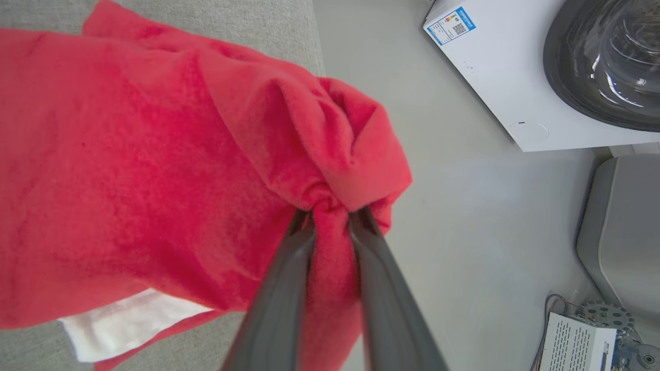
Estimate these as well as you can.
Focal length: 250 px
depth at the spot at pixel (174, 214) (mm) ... 140
